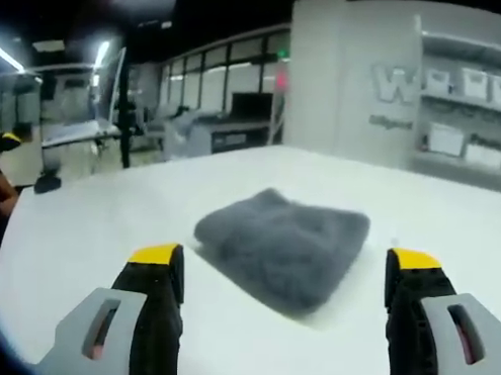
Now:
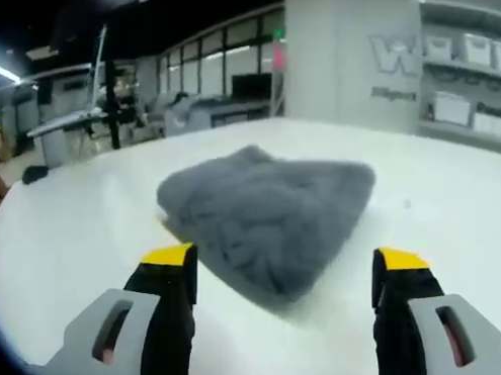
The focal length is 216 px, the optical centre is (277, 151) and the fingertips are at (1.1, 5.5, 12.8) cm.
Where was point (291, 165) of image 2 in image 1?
[304, 209]
